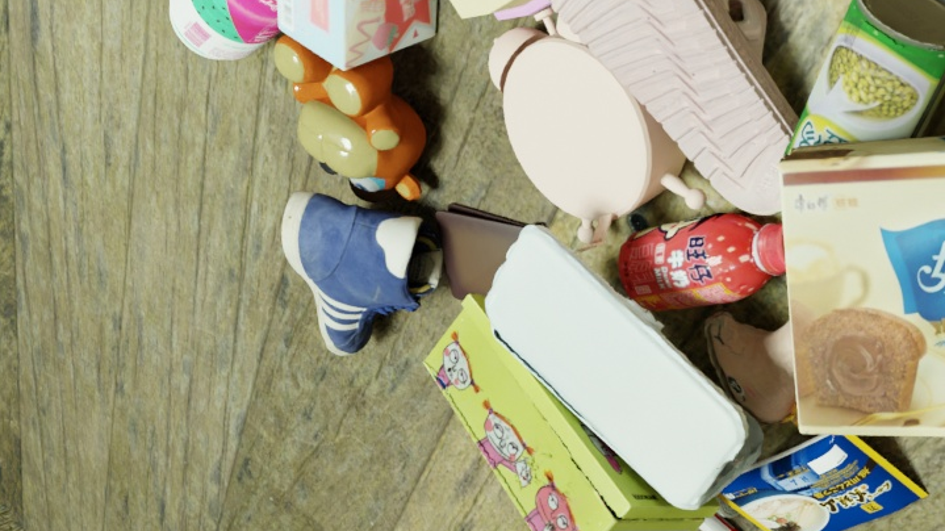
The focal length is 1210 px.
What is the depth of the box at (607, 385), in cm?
83.0
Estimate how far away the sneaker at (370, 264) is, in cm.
108.5
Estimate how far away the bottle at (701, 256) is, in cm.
80.8
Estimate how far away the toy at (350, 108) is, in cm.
97.2
